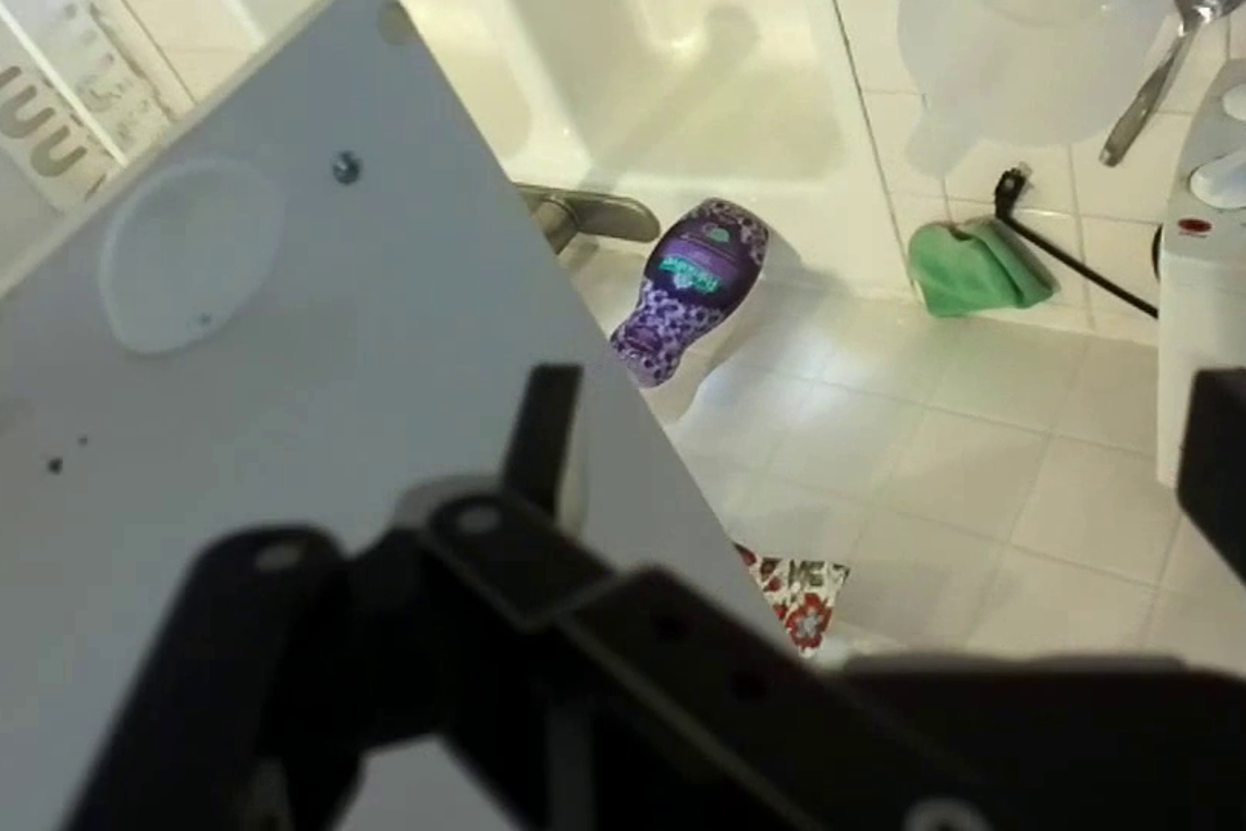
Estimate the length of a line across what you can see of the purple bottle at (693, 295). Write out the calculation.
Physical span ~ 9.3 cm
Endpoints: (650, 258), (722, 321)
Span in pixels = sqrt((722 - 650)**2 + (321 - 258)**2) = 96 px
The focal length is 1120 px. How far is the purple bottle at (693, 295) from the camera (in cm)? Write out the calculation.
Depth = focal length * physical span / span in pixels = 1120 * 9.3 / 96 = 108.5 cm
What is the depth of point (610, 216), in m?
1.250
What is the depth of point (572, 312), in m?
0.390
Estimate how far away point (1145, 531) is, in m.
0.849
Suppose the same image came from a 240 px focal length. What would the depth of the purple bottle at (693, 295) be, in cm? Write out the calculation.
Depth = focal length * physical span / span in pixels = 240 * 9.3 / 96 = 23.2 cm
